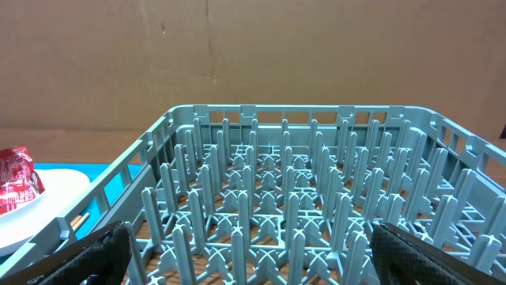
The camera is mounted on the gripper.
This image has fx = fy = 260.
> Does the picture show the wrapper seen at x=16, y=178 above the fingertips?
yes
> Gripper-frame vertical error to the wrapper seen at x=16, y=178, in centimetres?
down 12.8 cm
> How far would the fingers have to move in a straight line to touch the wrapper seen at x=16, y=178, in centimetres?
42.8 cm
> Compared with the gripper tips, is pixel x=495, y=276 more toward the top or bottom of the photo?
bottom
